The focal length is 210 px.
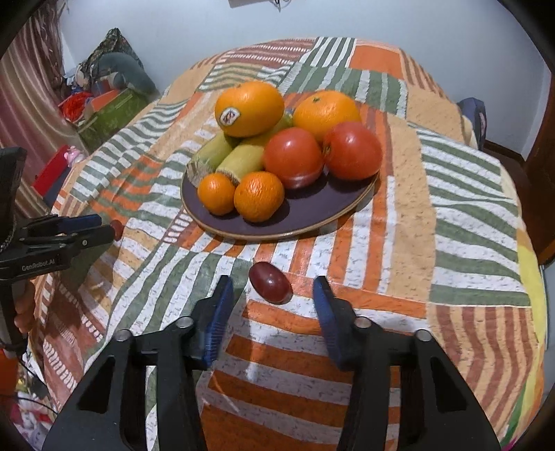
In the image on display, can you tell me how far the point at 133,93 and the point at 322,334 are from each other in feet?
5.678

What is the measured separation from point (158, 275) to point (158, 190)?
0.111 meters

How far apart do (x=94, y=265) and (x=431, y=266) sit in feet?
1.038

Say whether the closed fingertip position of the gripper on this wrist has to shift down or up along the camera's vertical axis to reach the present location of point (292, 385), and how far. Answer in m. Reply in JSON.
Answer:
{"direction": "down", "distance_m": 0.042}

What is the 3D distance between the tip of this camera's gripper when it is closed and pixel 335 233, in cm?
5.6

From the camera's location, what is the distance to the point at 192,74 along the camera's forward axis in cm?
39.5

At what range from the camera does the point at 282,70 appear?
0.320 meters

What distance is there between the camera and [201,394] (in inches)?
3.66

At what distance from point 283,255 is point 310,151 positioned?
7.8 centimetres

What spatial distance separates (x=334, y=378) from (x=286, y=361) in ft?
0.089

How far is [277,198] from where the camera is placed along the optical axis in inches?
5.78

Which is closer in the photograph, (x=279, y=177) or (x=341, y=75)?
(x=279, y=177)

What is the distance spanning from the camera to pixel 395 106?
0.257 m

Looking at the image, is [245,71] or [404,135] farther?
[245,71]

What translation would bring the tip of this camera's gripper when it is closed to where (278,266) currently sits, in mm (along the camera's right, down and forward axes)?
(3, -13, 8)

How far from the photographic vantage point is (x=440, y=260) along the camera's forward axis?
4.57 inches

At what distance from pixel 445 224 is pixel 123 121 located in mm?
1644

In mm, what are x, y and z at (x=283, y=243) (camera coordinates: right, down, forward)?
(8, 9, 145)

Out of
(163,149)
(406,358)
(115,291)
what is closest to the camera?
(406,358)

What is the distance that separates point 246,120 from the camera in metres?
0.157

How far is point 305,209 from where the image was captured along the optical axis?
15.7cm

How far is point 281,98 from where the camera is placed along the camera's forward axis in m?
0.164

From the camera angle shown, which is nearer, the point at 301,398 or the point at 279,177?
the point at 301,398

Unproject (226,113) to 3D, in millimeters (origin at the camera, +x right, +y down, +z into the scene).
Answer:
(-37, -95, 154)

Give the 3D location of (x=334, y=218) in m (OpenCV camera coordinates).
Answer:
(0.041, -0.007, 0.138)

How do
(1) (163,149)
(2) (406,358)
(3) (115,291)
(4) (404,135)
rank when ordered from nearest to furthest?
1. (2) (406,358)
2. (3) (115,291)
3. (4) (404,135)
4. (1) (163,149)

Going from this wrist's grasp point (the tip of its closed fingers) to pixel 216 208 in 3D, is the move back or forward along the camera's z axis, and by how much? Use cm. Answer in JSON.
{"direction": "forward", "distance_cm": 3.2}
